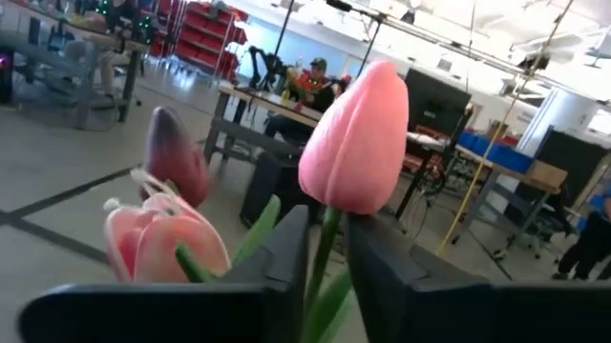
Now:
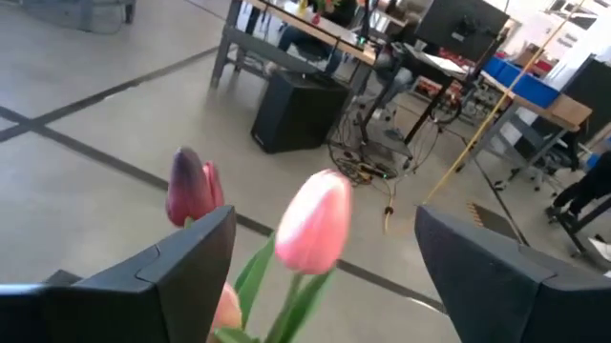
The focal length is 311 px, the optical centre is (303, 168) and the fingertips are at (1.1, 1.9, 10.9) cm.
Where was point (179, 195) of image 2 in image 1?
[158, 155]
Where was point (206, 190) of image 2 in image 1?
[191, 159]
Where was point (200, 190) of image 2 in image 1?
[183, 153]
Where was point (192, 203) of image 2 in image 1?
[173, 165]
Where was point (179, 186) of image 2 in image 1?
[157, 145]
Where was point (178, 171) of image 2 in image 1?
[157, 130]
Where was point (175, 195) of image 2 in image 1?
[153, 152]
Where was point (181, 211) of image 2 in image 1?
[160, 173]
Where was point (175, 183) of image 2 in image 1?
[154, 143]
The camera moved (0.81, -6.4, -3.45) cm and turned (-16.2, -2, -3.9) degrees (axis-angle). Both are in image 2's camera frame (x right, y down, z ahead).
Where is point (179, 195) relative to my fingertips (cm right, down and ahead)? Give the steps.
Same point in image 1: (158, 155)
Lens distortion: small
With the camera's turn undone = (158, 155) rotated by (16.2, 2, 3.9) degrees = (167, 54)
Parallax in y = 54 - 195 = -141 px
Pixels from centre = 54 - 168 = -114 px
Depth = (focal length * move down - pixels from centre * move ahead) / parallax = (311 * (-6.4) - (-114) * (-3.45)) / (-141) = (-1990.4 - 393.3) / (-141) = -2383.7 / (-141) = 16.9 cm
Right of the camera = (x - centre x) * depth / focal length = (179 - 303) * 16.9 / 311 = -6.7 cm
Down from the camera = (y - centre y) * depth / focal length = (195 - 168) * 16.9 / 311 = 1.5 cm
Offset = (right, down, depth) - fingertips = (-6.7, 1.5, 16.9) - (1.1, 1.9, 10.9) = (-7.8, -0.4, 6.0) cm
If I closed now, would that point be between the fingertips? no
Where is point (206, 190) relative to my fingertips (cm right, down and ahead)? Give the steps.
Same point in image 1: (191, 159)
Lens distortion: small
With the camera's turn undone = (191, 159) rotated by (16.2, 2, 3.9) degrees = (202, 61)
Parallax in y = 61 - 190 = -129 px
Pixels from centre = 61 - 168 = -107 px
Depth = (focal length * move down - pixels from centre * move ahead) / parallax = (311 * (-6.4) - (-107) * (-3.45)) / (-129) = (-1990.4 - 369.15) / (-129) = -2359.55 / (-129) = 18.3 cm
Right of the camera = (x - centre x) * depth / focal length = (206 - 303) * 18.3 / 311 = -5.7 cm
Down from the camera = (y - centre y) * depth / focal length = (190 - 168) * 18.3 / 311 = 1.3 cm
Offset = (right, down, depth) - fingertips = (-5.7, 1.3, 18.3) - (1.1, 1.9, 10.9) = (-6.8, -0.6, 7.4) cm
If I closed now, would that point be between the fingertips? no
